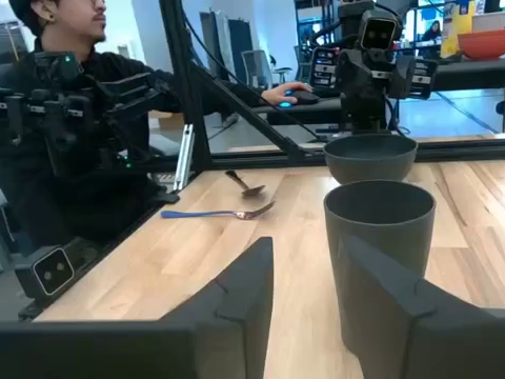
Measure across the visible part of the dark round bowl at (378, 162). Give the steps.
Actual span ≈ 12.9 cm
Edge pixels: (326, 161), (414, 154)
Span in pixels = √((414 − 326)² + (161 − 154)²) = 88 px
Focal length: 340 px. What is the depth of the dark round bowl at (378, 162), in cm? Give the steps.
Distance = focal length × actual span ÷ span in pixels = 340 × 12.9 ÷ 88 = 49.8 cm
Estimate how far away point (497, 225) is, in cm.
43.3
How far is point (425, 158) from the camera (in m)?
0.67
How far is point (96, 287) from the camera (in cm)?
40.6
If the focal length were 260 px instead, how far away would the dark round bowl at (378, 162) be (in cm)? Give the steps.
Distance = focal length × actual span ÷ span in pixels = 260 × 12.9 ÷ 88 = 38.1 cm
